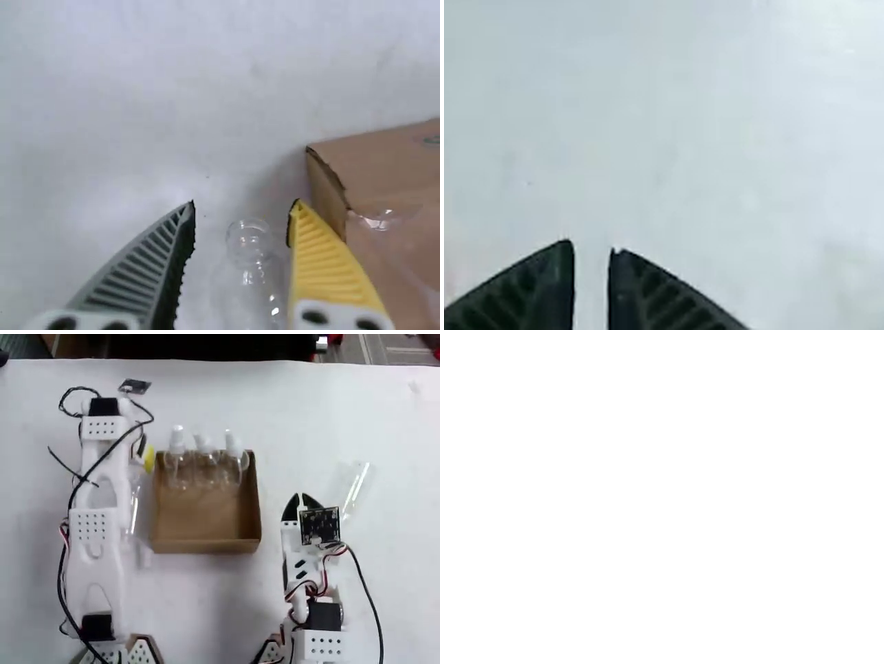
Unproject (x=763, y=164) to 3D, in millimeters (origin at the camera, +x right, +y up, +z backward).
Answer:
(40, 0, -306)

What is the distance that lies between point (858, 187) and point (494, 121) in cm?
15.0

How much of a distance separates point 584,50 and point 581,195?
89 millimetres

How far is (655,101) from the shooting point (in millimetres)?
319

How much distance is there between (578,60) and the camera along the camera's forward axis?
329mm

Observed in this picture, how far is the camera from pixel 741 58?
0.356 metres

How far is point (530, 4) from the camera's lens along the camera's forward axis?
1.148 ft

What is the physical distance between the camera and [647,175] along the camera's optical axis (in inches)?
11.29

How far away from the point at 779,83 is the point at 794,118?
24 millimetres

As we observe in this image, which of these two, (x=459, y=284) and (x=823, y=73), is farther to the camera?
(x=823, y=73)

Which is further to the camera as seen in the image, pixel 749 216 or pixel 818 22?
pixel 818 22

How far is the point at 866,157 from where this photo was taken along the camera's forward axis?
12.74 inches

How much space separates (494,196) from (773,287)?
0.103 meters

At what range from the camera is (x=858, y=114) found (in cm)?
34.4

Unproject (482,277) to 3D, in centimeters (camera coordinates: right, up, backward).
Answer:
(-5.8, -3.6, -23.7)

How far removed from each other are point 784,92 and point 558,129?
0.111 m

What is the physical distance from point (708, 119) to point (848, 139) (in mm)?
63

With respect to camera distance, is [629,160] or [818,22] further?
[818,22]

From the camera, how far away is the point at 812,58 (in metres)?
0.369

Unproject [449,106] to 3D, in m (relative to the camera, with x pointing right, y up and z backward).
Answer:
(-0.085, 0.023, -0.290)

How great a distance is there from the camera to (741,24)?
37.8 cm
